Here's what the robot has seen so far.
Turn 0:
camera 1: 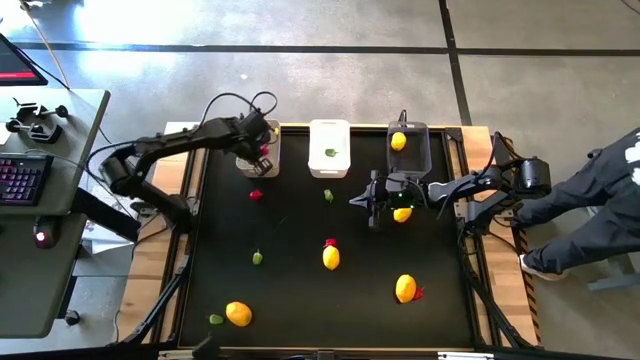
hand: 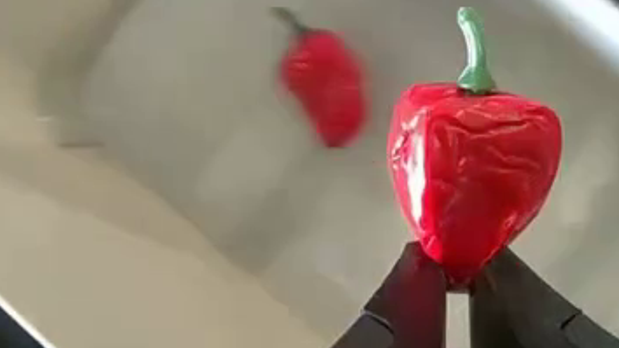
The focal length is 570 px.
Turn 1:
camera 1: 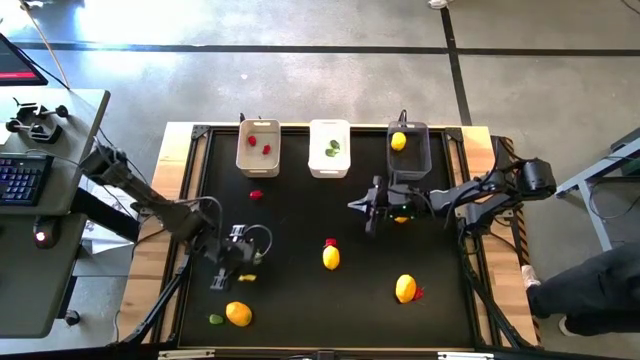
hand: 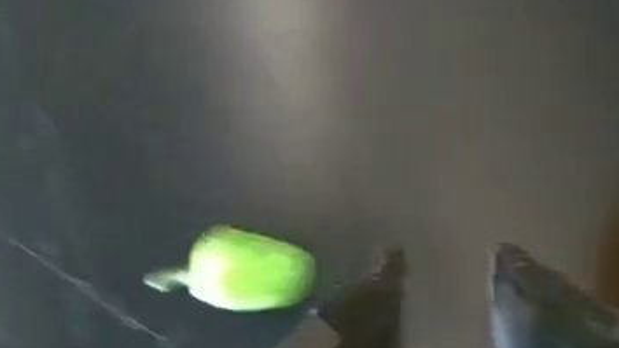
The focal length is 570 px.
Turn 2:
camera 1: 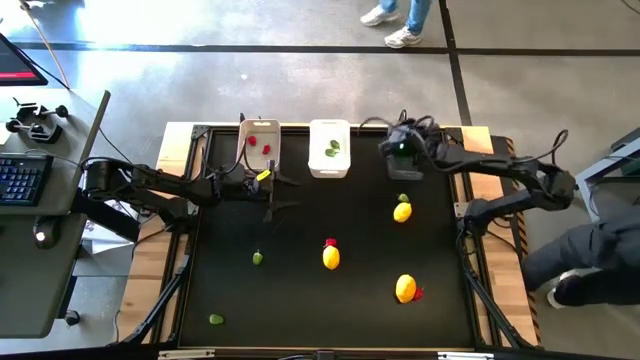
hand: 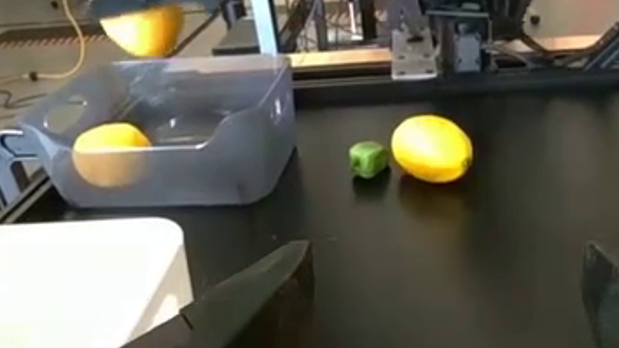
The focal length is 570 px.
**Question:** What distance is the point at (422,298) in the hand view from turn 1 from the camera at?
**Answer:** 199 mm

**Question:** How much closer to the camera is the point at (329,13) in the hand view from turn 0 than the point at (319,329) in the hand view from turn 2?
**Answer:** 135 mm

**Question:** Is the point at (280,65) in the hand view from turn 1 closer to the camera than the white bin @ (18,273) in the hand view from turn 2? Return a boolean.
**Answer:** true

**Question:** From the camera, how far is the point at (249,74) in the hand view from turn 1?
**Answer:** 207 mm

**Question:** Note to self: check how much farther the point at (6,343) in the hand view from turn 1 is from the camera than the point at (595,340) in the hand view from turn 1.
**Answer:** 137 mm

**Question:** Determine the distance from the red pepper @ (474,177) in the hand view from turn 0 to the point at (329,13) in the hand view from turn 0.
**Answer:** 122 mm

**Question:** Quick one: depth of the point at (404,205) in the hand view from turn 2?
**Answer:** 426 mm

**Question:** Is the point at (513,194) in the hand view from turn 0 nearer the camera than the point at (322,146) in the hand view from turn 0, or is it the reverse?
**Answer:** the point at (513,194) in the hand view from turn 0

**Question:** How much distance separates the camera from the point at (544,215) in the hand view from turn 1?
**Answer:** 201 mm

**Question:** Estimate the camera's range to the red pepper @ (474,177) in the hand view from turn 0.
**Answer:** 86 mm

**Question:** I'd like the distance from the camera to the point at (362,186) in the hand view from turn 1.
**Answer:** 203 mm

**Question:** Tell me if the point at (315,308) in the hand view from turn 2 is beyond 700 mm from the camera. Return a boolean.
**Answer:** false

